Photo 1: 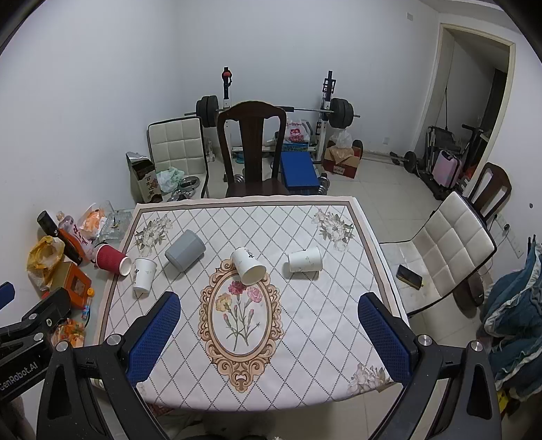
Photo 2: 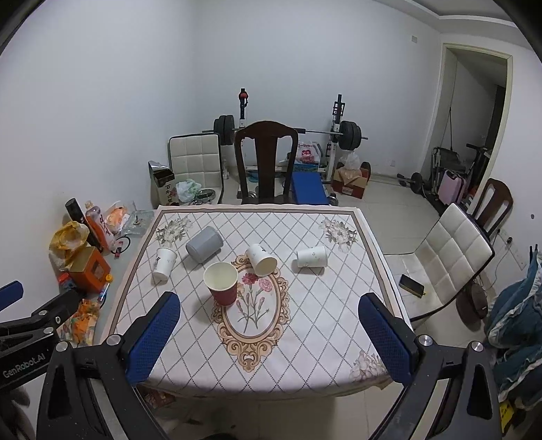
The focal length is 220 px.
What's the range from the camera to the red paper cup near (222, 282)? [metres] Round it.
0.5
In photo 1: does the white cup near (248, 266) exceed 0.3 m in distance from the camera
yes
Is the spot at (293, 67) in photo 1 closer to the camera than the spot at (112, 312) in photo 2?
no
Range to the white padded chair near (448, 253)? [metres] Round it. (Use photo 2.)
0.8
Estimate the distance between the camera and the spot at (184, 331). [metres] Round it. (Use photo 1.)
0.5
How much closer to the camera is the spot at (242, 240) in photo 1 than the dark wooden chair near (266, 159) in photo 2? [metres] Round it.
0.7
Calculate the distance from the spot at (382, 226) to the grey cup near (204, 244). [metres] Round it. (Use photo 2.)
1.9
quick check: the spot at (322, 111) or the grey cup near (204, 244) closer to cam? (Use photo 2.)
grey cup near (204, 244)
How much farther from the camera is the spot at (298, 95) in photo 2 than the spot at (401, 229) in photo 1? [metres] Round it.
0.4
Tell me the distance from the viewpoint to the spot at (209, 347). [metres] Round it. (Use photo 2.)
0.5
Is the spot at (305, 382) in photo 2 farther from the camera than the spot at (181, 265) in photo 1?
no
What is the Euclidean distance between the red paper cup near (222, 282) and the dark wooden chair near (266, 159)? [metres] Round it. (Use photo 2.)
1.1
